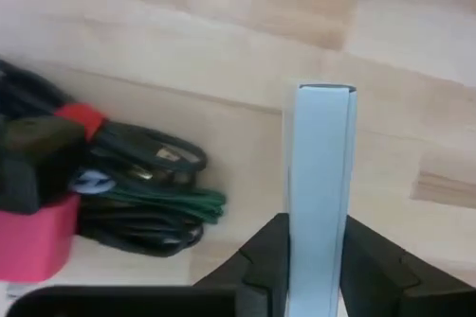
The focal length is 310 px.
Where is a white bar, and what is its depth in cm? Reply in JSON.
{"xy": [320, 126], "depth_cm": 8.0}
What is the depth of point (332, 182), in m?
0.083
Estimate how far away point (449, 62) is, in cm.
21.0
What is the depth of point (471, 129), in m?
0.227
